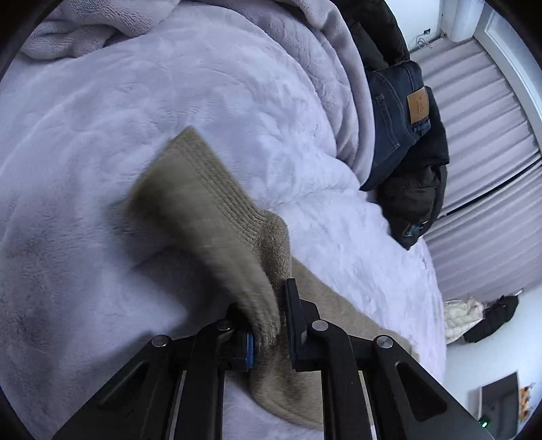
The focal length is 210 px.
range to the spot at x=426, y=285 = 69 cm
measured distance the spot at x=208, y=228 to the spot at x=287, y=403 = 11 cm
distance from the spot at x=422, y=250 to the spot at x=426, y=285 = 30 cm
the spot at x=287, y=403 distance from viewpoint = 9 cm
the spot at x=422, y=250 z distance from camera = 91 cm
the spot at x=208, y=228 observed depth = 8 cm
larger camera distance the spot at x=165, y=134 or the spot at x=304, y=94 = The spot at x=304, y=94
